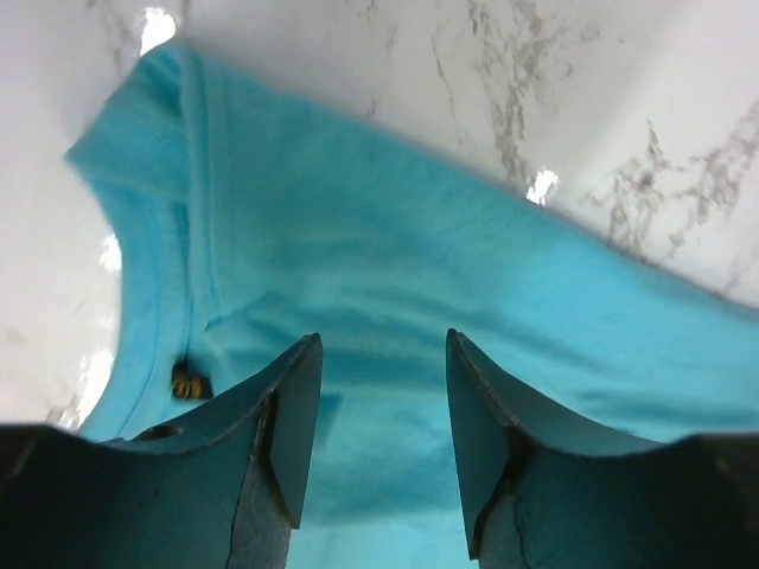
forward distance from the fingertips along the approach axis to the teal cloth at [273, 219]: 1.2in
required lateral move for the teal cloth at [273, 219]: left
